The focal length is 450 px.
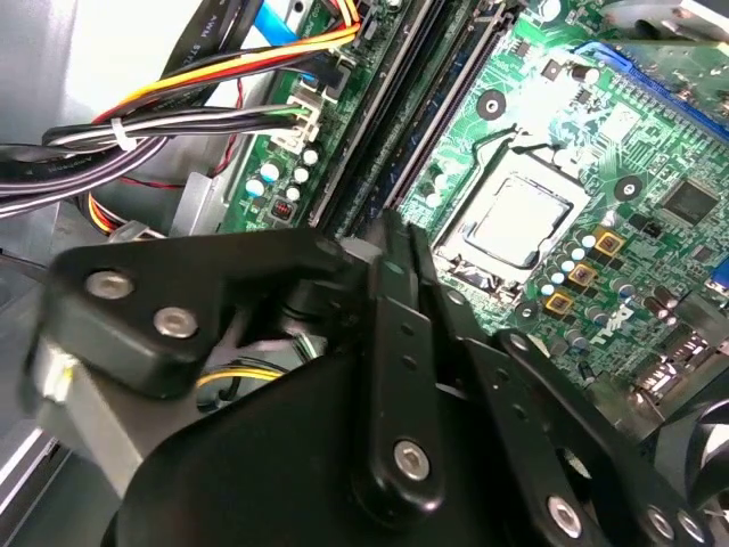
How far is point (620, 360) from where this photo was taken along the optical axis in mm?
249

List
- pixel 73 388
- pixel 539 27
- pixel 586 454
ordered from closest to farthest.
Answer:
pixel 73 388
pixel 586 454
pixel 539 27

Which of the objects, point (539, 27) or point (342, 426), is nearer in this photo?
point (342, 426)

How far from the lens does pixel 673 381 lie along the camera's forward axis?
243 millimetres

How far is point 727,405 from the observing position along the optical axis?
188mm

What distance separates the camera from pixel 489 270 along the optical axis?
0.215 m

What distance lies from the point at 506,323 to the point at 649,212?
0.085 metres

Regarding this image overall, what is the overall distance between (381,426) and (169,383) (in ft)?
0.107

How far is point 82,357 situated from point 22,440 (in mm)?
69

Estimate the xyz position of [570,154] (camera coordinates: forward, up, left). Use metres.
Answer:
(0.192, 0.050, -0.089)

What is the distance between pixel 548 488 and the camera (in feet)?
0.223

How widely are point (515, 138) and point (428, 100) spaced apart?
41mm

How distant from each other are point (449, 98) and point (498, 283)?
9.2 centimetres

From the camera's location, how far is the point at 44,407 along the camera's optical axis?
0.076 meters

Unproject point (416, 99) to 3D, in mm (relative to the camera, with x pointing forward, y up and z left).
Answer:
(180, 68, -21)

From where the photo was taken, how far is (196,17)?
0.396 ft

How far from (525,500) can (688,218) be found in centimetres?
19.9

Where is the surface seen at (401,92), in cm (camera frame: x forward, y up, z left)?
(17.8, 7.1, -1.5)

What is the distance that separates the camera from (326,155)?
0.186m

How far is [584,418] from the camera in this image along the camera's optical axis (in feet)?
0.320

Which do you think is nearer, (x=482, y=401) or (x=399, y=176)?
(x=482, y=401)

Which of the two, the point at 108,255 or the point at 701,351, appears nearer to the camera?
the point at 108,255

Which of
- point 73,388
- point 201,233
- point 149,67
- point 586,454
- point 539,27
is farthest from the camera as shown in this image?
point 201,233
